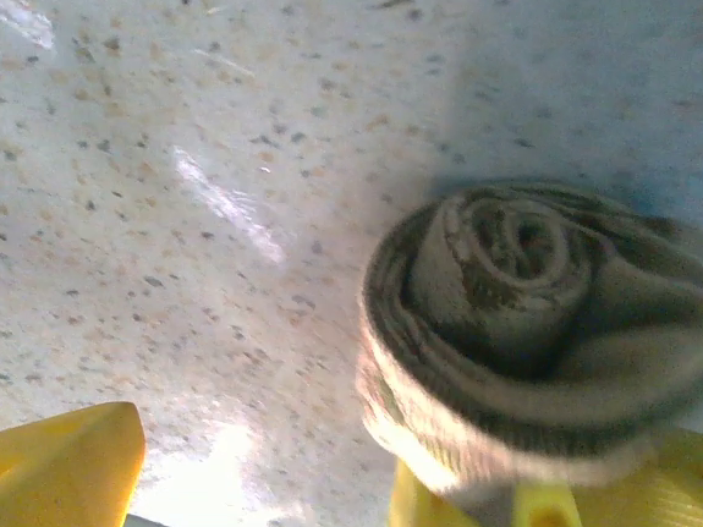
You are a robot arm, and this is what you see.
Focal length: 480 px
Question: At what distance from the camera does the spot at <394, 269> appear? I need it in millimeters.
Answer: 101 mm

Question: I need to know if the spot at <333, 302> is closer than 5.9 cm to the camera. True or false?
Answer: false

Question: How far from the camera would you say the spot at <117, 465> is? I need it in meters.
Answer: 0.085 m

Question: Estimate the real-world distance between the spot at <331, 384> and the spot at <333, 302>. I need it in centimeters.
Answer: 3.9 cm

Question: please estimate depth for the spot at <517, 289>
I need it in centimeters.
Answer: 8.9 cm

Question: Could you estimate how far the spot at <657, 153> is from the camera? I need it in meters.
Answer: 0.113 m

